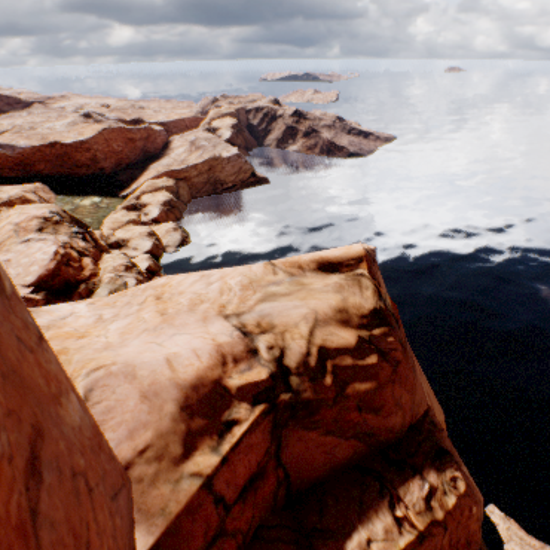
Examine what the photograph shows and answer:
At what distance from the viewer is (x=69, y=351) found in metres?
13.8

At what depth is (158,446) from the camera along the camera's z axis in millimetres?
12095

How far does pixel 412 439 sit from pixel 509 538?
60.3ft

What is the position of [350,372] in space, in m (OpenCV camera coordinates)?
(2.54, 3.22, 15.75)

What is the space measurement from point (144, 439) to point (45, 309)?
7.78 meters

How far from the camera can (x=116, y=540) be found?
19.6 feet

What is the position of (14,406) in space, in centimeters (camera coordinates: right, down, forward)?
(-207, 105, 415)

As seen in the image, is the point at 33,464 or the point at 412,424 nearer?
the point at 33,464

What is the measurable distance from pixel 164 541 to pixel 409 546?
7.09m

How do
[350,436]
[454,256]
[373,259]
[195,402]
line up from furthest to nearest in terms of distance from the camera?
[454,256]
[373,259]
[350,436]
[195,402]

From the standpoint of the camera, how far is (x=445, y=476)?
1541 centimetres

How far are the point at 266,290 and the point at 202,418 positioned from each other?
245 inches

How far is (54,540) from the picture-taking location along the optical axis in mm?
4287

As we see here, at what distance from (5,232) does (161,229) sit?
20974mm

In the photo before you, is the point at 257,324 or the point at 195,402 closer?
the point at 195,402

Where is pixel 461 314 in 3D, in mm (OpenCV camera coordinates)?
(20435, 4310, 50153)

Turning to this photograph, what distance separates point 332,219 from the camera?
76.7m

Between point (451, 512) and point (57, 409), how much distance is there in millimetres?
13415

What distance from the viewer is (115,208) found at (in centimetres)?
8021

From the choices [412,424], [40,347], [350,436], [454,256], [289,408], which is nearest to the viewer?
[40,347]

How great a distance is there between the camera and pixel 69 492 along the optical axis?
4827 mm

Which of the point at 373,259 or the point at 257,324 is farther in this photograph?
the point at 373,259

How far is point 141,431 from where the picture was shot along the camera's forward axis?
40.0 feet
